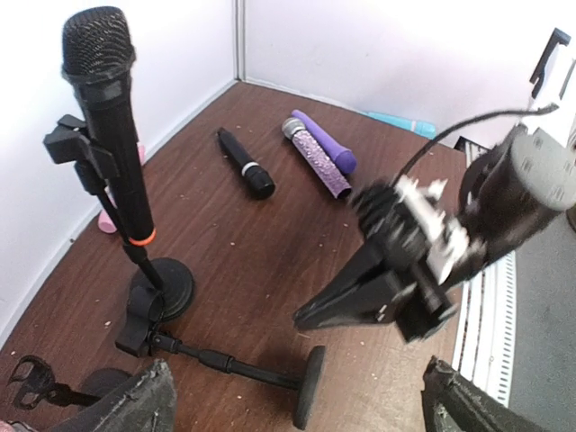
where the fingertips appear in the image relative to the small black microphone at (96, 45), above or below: below
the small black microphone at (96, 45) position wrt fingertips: left by 11 cm; up by 13 cm; forward by 9 cm
